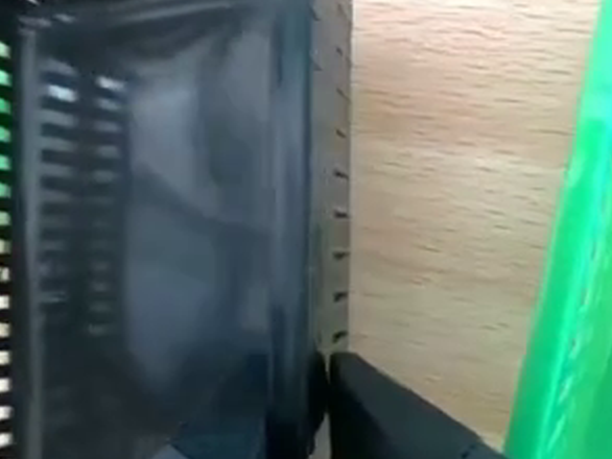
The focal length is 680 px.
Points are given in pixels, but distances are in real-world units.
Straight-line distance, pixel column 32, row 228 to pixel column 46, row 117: 3.0 centimetres.
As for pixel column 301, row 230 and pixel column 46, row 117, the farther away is pixel column 46, row 117.
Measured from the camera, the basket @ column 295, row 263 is 9.3 centimetres away.
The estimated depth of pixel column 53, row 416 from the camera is 17.2 centimetres.
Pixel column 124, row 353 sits 17.1 centimetres from the camera.
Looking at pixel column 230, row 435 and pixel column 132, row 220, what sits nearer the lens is pixel column 230, row 435.
